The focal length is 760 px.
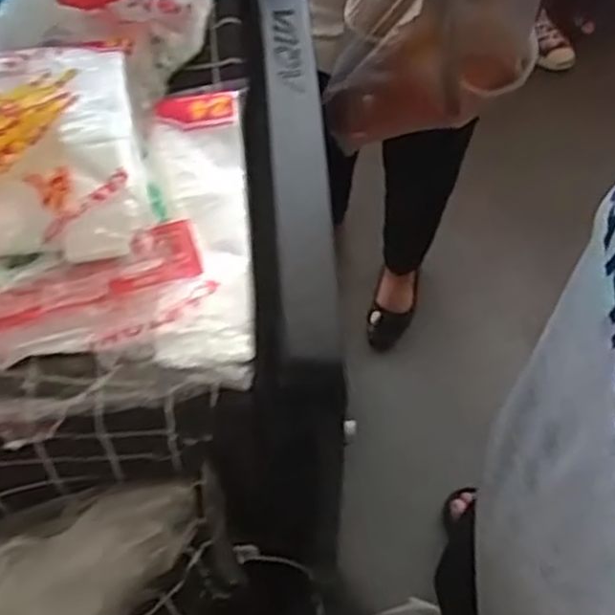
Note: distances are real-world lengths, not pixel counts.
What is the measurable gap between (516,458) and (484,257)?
134.2cm

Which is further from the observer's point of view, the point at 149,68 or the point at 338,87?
the point at 338,87

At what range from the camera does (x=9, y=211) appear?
0.47 metres

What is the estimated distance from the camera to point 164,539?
51.0 cm

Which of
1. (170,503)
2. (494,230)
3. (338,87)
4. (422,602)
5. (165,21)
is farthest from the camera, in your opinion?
(494,230)

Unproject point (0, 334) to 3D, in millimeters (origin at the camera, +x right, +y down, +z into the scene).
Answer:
(-177, 15, 439)

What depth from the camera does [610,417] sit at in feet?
1.08

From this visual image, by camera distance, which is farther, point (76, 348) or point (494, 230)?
point (494, 230)

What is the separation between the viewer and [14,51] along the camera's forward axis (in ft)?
1.69

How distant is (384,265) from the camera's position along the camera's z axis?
166.6cm

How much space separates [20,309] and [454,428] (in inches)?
51.07

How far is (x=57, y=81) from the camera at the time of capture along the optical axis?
0.50 meters

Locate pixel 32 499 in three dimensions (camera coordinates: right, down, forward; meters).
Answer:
(-0.189, 0.131, 0.533)

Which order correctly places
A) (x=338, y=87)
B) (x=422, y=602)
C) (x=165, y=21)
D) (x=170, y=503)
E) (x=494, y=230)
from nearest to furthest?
(x=170, y=503) < (x=165, y=21) < (x=338, y=87) < (x=422, y=602) < (x=494, y=230)

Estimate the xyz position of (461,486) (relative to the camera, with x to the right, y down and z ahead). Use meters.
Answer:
(0.308, 0.355, 1.578)

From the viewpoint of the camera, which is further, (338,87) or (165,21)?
(338,87)

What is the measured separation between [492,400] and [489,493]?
1.25 metres

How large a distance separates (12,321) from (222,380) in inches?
5.05

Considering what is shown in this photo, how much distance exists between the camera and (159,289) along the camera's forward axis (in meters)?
0.45

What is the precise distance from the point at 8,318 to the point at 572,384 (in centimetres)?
31.1

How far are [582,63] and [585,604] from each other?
1.88 m

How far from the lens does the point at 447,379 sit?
64.86 inches

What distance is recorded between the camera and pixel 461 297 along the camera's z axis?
5.572 feet
